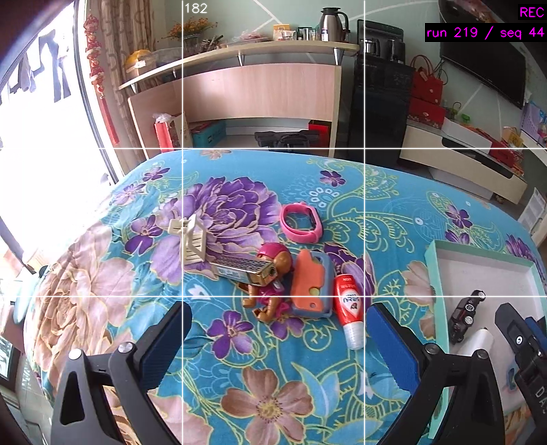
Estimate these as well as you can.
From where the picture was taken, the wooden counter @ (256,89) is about 111.6 centimetres away.
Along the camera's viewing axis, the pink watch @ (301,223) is 27.5 centimetres out.
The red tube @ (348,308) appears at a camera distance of 17.8 centimetres.
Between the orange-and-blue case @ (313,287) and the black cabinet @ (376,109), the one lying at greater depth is the black cabinet.
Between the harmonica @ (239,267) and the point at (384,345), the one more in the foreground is the point at (384,345).
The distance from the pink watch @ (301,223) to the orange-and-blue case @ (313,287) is 10.5 centimetres.
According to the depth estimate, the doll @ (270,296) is 18.8 centimetres from the camera.
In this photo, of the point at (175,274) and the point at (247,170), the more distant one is the point at (247,170).
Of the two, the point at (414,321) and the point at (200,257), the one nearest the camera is the point at (414,321).
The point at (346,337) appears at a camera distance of 16.6 centimetres.
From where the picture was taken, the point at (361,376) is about 14.7 centimetres away.
